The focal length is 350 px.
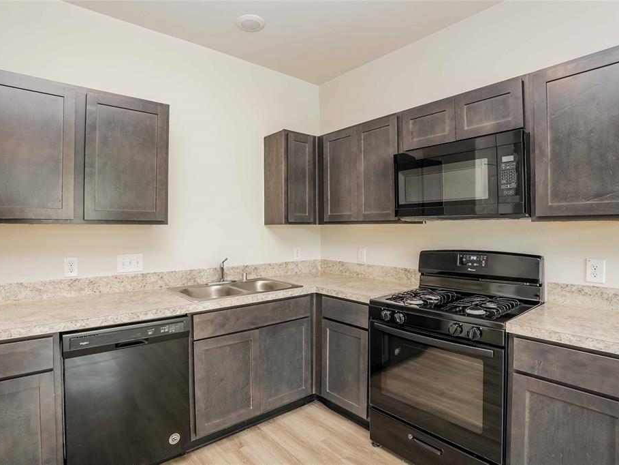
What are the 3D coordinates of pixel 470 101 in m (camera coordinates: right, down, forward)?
(0.95, -0.77, 2.11)

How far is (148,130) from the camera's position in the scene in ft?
7.09

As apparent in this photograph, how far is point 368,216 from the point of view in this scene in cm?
268

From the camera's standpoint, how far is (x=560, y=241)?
6.83 feet

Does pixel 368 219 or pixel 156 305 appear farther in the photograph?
pixel 368 219

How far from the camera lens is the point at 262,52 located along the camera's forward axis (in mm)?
2923

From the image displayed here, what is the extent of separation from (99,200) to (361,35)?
221cm

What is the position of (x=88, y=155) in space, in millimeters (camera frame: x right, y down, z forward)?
(-1269, -438, 1954)

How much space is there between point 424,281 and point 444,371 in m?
0.79

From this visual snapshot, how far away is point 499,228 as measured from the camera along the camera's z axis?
7.65 ft

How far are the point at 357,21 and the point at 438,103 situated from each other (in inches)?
34.0

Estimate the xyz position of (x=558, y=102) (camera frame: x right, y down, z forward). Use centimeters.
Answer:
(124, -65, 179)

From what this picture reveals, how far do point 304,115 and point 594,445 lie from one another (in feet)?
10.4

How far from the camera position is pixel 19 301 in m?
2.04

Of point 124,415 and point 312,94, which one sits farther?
point 312,94

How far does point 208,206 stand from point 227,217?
0.18 meters

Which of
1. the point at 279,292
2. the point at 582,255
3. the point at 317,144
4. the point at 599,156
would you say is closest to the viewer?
the point at 599,156

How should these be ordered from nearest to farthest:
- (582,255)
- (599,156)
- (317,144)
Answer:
(599,156)
(582,255)
(317,144)

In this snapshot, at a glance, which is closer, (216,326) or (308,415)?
(216,326)

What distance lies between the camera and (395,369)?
6.98 ft

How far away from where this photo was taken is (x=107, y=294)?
2.30m

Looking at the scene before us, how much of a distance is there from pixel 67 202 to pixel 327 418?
7.35ft

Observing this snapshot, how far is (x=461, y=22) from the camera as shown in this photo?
252 cm
